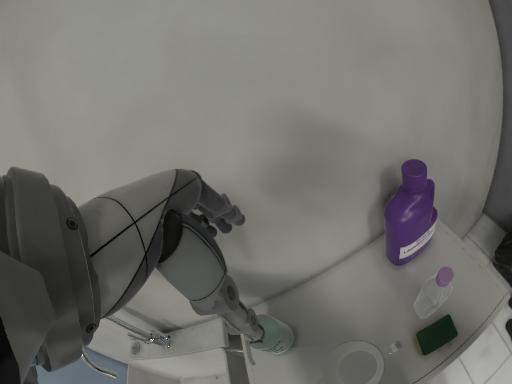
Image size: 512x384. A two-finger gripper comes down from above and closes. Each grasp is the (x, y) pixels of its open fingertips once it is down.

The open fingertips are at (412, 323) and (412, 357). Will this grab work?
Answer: No

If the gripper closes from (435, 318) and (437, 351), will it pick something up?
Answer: Yes

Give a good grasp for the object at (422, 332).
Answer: [[429, 321], [439, 351]]

